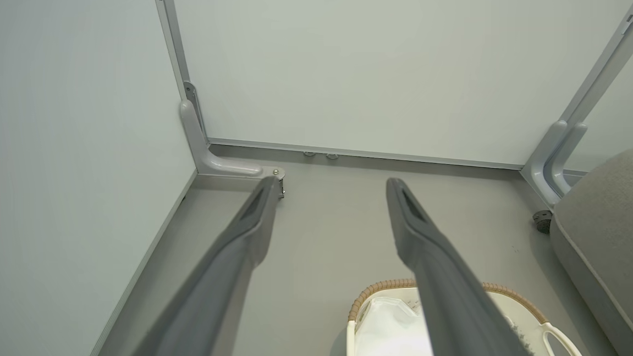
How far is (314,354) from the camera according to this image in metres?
0.46

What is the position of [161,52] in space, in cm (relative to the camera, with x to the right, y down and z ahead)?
(-26.7, -21.8, 46.0)

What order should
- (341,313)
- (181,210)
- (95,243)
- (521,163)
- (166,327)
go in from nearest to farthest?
(166,327), (95,243), (341,313), (181,210), (521,163)

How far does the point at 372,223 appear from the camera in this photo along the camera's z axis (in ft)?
2.20

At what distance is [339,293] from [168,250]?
37.3 cm

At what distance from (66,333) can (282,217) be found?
1.382ft

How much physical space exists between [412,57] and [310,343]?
0.61 meters

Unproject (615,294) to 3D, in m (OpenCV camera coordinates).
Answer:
(0.523, 0.206, 0.429)

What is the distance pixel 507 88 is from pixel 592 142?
1.183 feet

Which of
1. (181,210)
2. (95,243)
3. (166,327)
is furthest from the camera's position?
(181,210)

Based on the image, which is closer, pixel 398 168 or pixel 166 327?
pixel 166 327

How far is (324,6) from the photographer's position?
525 millimetres

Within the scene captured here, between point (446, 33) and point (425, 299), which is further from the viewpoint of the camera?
point (446, 33)

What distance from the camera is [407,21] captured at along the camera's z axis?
536 mm

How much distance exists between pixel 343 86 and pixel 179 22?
378 millimetres

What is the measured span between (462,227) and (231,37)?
71.2 centimetres

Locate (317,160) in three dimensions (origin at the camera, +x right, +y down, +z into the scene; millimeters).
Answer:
(5, -55, 836)

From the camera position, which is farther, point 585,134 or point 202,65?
point 585,134

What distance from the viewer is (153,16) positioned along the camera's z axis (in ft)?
1.39

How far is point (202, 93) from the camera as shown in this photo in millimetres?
661

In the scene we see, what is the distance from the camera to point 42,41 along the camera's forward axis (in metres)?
0.25

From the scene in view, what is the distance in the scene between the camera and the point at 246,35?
56.7 cm

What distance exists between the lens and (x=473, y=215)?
712mm
